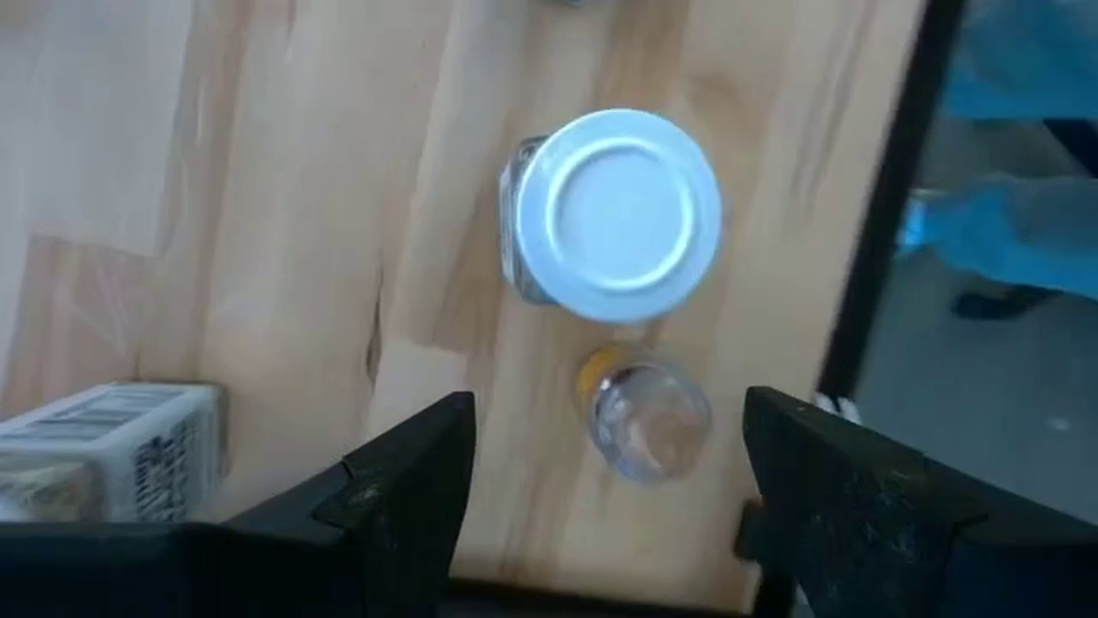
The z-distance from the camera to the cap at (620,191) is 11.6 cm.
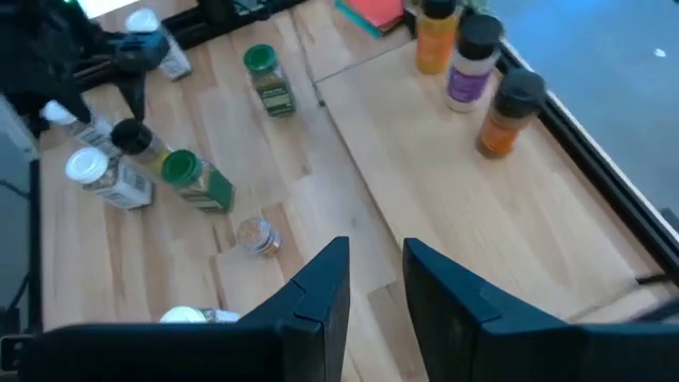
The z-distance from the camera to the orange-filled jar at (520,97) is 32.1 cm.
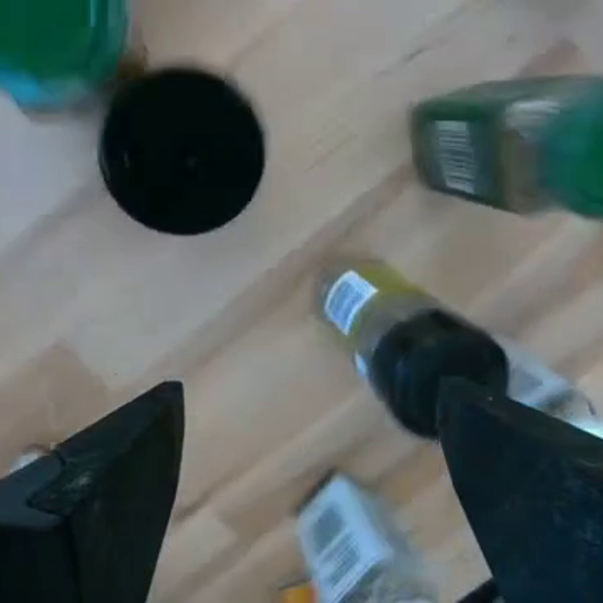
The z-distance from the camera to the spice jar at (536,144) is 17.5 cm.
